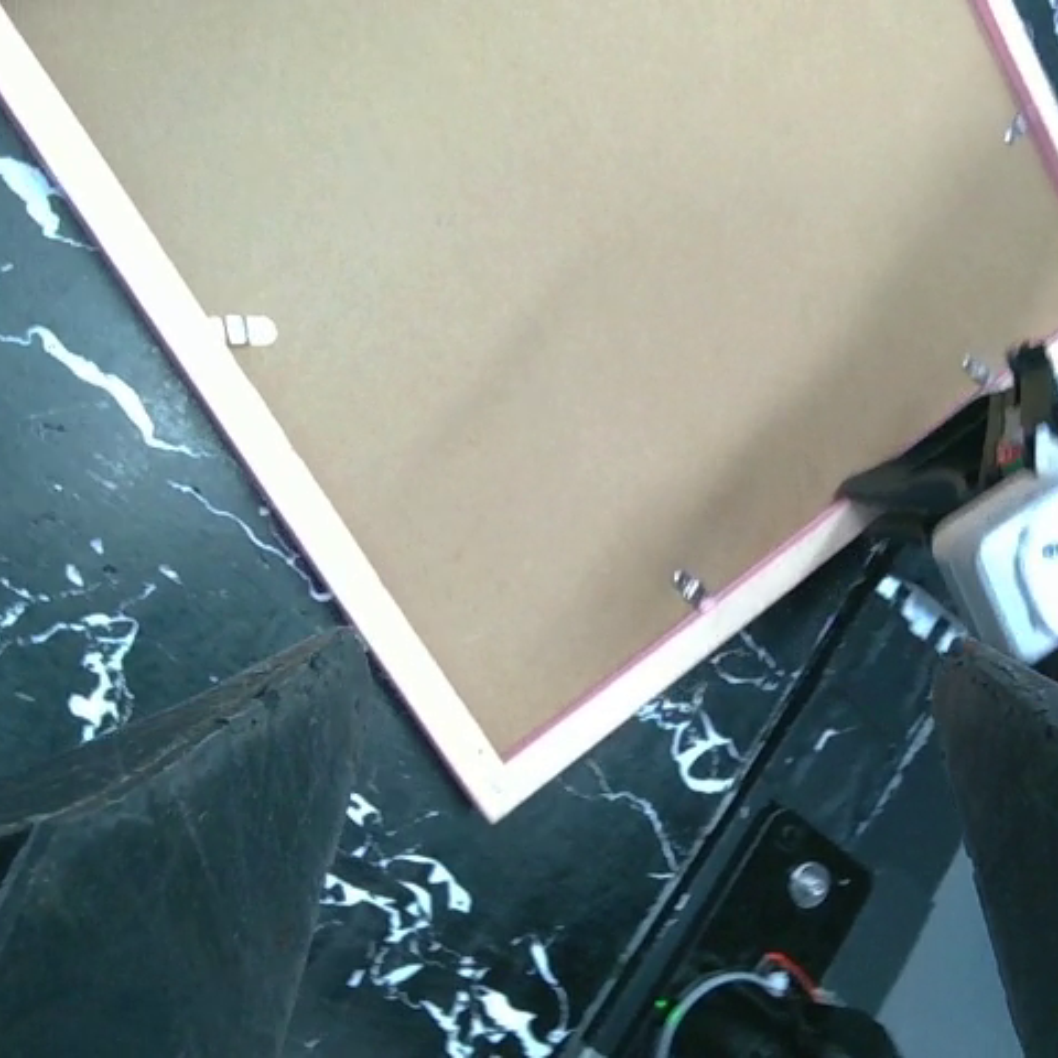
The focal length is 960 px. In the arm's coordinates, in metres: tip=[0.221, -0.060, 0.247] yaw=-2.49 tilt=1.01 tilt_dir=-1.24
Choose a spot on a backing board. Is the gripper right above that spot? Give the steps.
Backing board: pixel (631, 241)
Where the gripper would land: (376, 617)
Error right in the picture ≈ 0.100 m
Error up in the picture ≈ 0.156 m
Picture right, in the arm's axes = (cos(yaw), sin(yaw)) = (cos(-2.49), sin(-2.49)) = (-0.795, -0.606)
Picture up, in the arm's axes = (-sin(yaw), cos(yaw)) = (0.606, -0.795)
Move = error right × picture right + error up × picture up = 0.100 × (-0.795, -0.606) + 0.156 × (0.606, -0.795) = (0.015, -0.185) m
Goal = tip + move = (0.221, -0.060) + (0.015, -0.185) = (0.236, -0.245) m
Distance to move = √(0.015² + (-0.185)²) = 0.186 m
Lined up (within 0.02 m)? 0.186 ≥ 0.02, so no
